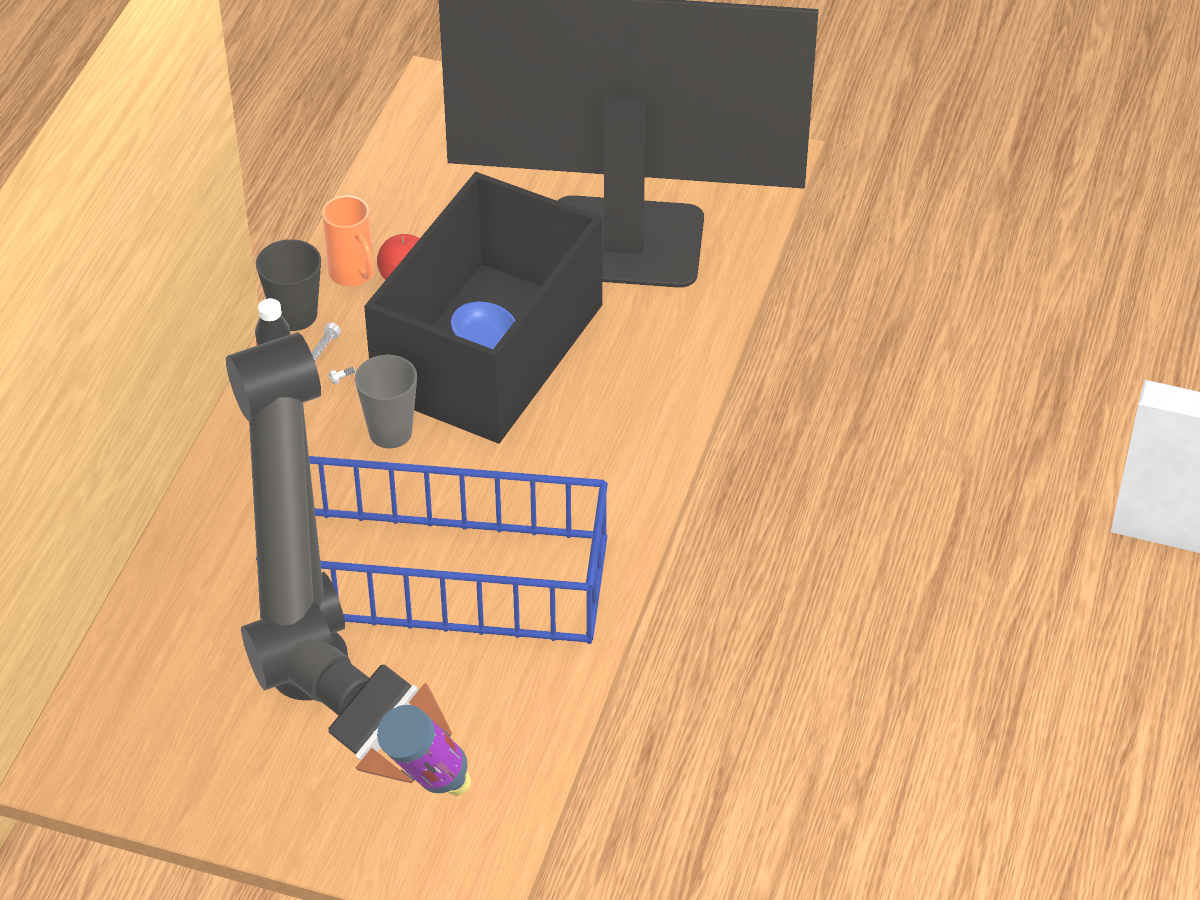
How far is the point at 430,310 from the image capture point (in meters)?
3.781

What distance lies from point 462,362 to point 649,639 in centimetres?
102.7

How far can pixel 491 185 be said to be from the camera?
376.5 centimetres

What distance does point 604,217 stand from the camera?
3.849 meters

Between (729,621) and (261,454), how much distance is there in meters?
1.661

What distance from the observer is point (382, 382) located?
364.9 cm

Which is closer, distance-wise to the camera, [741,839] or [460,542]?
[460,542]

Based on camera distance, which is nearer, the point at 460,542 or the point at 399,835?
the point at 399,835

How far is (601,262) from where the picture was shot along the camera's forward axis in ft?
12.382

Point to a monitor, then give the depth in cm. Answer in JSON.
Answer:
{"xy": [632, 107], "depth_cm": 369.9}

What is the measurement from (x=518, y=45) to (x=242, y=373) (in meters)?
0.897

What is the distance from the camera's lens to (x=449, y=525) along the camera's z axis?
3.554 m

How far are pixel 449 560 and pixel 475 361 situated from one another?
26.5 centimetres

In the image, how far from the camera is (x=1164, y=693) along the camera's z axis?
4400 mm

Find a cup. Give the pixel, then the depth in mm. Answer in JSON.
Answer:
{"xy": [292, 279], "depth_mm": 3820}

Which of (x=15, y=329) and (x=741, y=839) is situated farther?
(x=741, y=839)

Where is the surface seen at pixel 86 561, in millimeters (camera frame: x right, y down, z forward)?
(-808, 176, 4268)

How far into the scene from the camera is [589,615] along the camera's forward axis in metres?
3.389

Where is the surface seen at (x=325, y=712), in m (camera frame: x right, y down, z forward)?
(-0.340, 0.325, 3.360)
